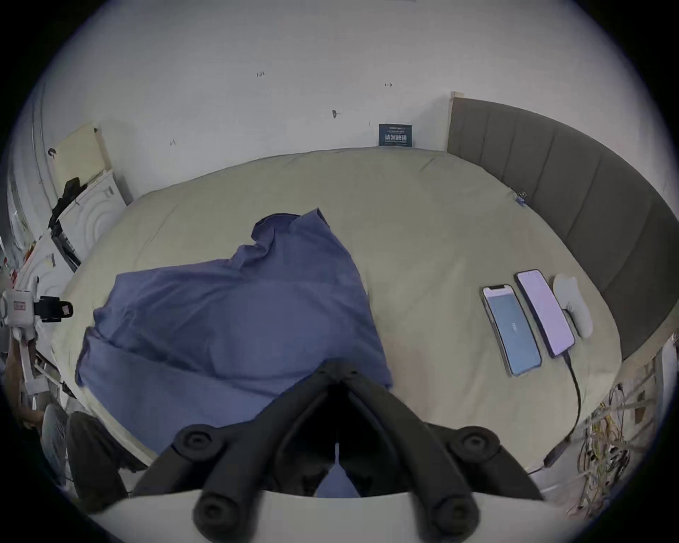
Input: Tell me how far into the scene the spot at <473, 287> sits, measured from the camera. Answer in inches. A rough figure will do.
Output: Approximately 10 inches
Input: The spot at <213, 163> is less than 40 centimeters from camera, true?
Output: No
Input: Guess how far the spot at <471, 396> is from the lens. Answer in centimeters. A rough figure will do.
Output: Approximately 17 centimeters
